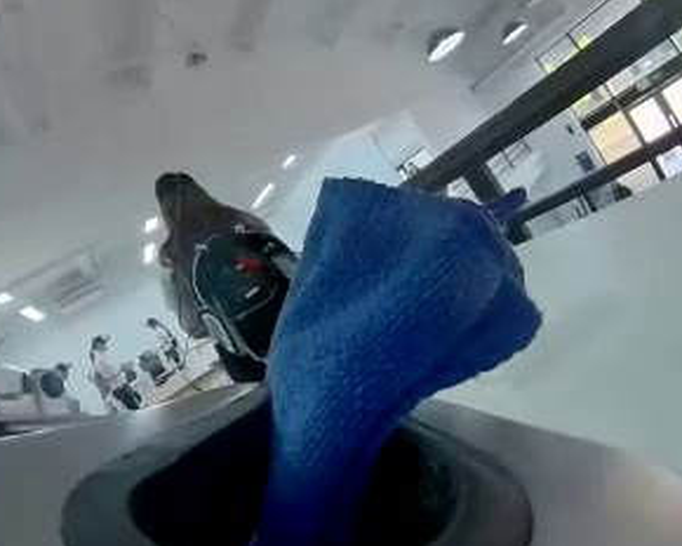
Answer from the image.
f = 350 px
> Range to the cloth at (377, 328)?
roughly 8.4 cm
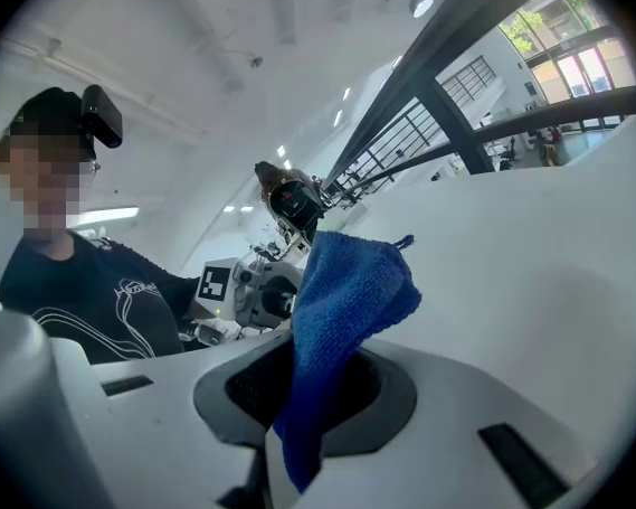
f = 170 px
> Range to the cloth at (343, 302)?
roughly 7.9 cm
